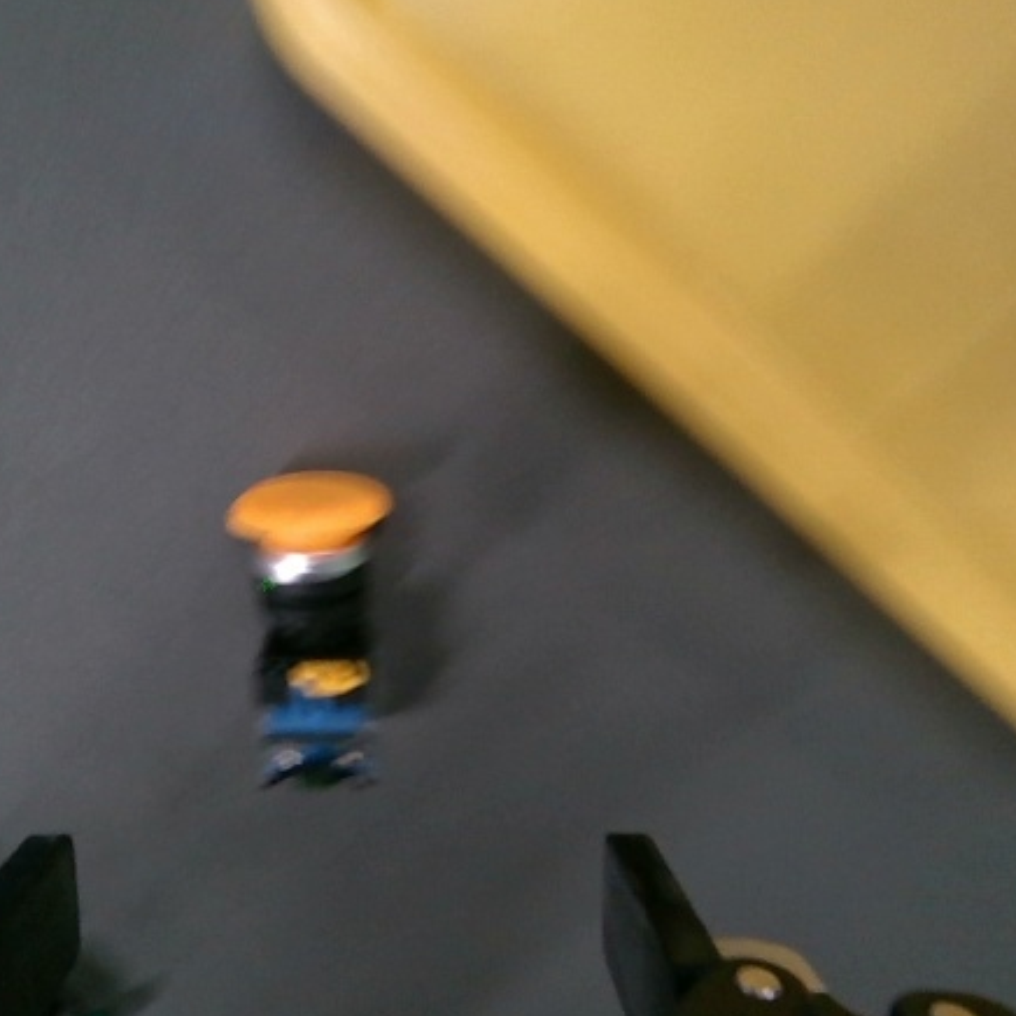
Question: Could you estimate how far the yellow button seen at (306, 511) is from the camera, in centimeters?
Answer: 22.0

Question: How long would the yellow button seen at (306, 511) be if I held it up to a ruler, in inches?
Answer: 1.5

